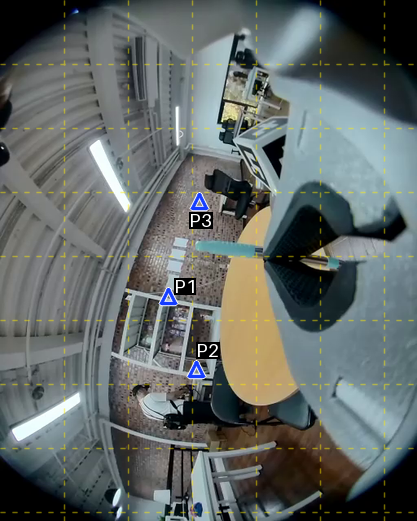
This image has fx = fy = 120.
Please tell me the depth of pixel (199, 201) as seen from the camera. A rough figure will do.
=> 3.2 metres
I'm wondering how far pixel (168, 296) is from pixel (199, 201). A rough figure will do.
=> 2.5 metres
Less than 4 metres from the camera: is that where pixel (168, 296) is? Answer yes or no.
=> yes
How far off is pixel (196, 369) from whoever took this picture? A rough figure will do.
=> 1.7 metres
